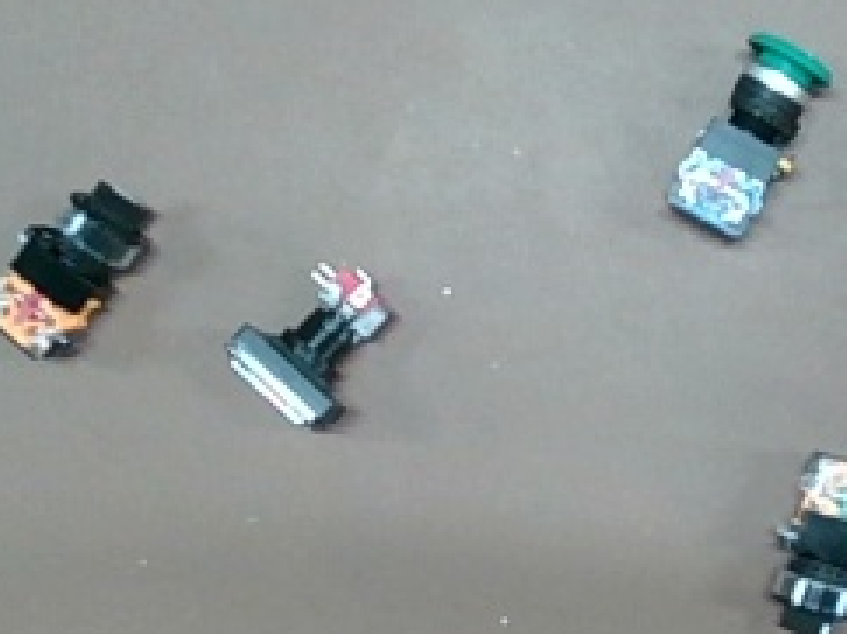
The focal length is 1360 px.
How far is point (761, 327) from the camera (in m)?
0.581
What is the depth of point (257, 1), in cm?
57.3
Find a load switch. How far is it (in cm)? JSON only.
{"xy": [337, 341], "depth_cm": 57.4}
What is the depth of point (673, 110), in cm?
57.1
